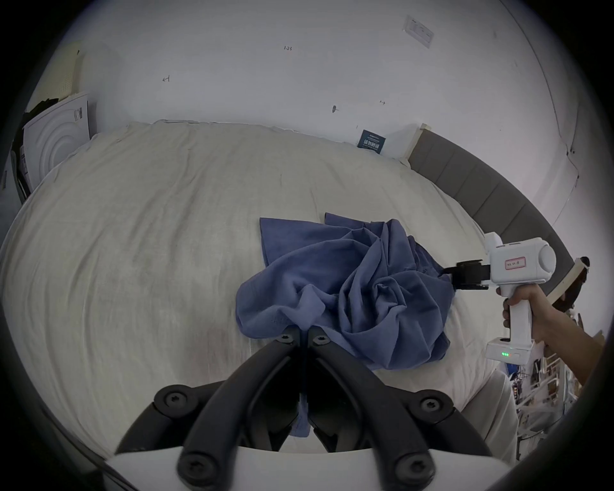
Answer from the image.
Find the distance between the surface at [319, 120] and the camera. Roughly is fine. Answer in a sentence.
=> The depth of the surface at [319, 120] is 34 in.
Which is the far one, the surface at [251, 163] or the surface at [255, 98]? Answer in a sentence.
=> Of the surface at [251, 163] and the surface at [255, 98], the more remote from the camera is the surface at [255, 98].
Estimate how far from the lens the surface at [242, 243] is. Roughly is fine. Answer in a sentence.
=> The surface at [242, 243] has a depth from the camera of 9 in.
I need the actual distance from the surface at [388, 97] to the surface at [319, 120], not the on-screen one. Roughly is fine. Answer in a sentence.
=> The distance from the surface at [388, 97] to the surface at [319, 120] is 18 in.
please estimate depth for the surface at [388, 97]
Roughly is fine. Answer in a sentence.
=> The distance between the lens and the surface at [388, 97] is 31 in.
